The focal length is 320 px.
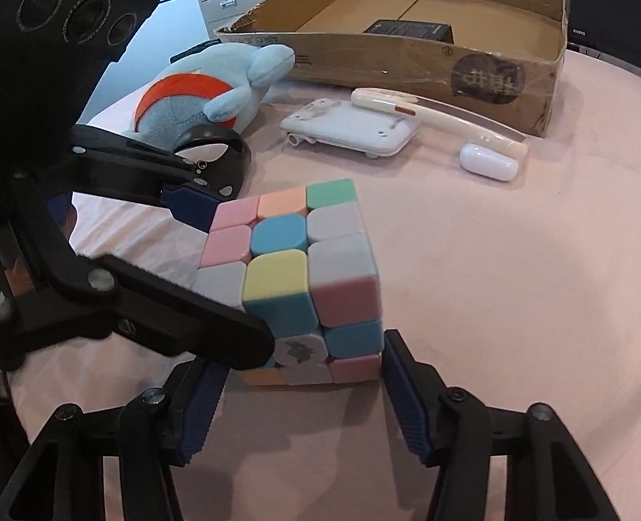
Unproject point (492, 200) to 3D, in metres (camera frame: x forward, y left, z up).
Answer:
(0.178, -0.111, 0.037)

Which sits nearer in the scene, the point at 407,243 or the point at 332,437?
the point at 332,437

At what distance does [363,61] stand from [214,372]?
0.30 m

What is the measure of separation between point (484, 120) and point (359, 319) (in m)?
0.24

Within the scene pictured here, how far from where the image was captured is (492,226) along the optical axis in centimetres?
16.4

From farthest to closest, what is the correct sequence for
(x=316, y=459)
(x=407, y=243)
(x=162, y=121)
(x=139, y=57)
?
(x=139, y=57)
(x=162, y=121)
(x=407, y=243)
(x=316, y=459)

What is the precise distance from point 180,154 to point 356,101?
0.14 meters

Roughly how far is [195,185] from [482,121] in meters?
0.24

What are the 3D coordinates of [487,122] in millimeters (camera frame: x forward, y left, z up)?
(227, -147, 117)

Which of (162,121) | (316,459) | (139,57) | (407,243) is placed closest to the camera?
(316,459)

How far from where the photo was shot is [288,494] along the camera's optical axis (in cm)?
9.6

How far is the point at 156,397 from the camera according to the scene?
7.3 cm

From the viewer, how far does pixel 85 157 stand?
0.10 metres

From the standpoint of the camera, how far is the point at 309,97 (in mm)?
322

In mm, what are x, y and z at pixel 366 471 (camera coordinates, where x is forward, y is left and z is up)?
(99, -19, -80)

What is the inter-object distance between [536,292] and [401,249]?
77mm

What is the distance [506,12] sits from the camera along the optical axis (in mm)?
304

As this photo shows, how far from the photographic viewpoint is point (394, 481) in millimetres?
94

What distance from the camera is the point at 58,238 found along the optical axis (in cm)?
5.2

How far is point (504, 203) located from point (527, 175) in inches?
1.83

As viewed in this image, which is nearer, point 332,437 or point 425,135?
point 332,437

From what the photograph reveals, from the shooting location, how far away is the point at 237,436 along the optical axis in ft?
0.37

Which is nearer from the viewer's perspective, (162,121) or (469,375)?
(469,375)
